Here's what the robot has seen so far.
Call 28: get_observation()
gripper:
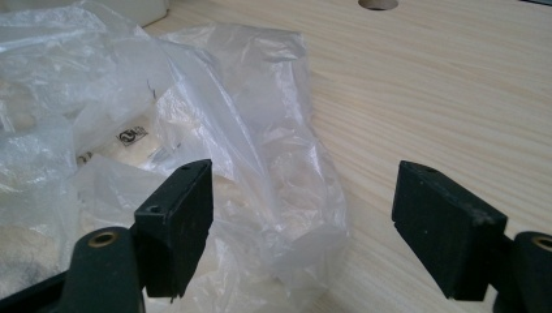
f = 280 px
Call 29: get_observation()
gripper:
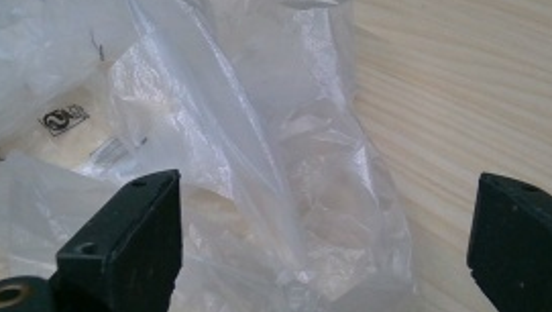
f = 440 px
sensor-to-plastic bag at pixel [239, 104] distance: 6 in
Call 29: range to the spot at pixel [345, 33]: 8 in
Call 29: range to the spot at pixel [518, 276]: 3 in
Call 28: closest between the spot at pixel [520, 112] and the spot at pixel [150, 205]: the spot at pixel [150, 205]
